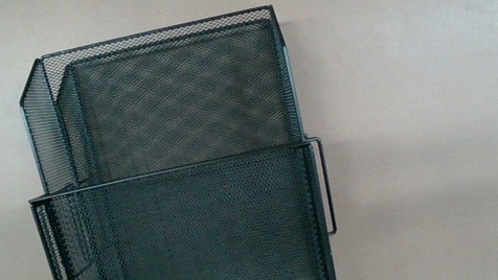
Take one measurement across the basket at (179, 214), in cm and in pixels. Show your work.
Real size ≈ 25.3 cm
Opposite edges: (42, 237), (317, 177)
Size in pixels = √((317 − 42)² + (237 − 177)²) = 281 px
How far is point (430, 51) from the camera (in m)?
0.469
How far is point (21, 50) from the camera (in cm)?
48.1
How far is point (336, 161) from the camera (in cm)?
49.0
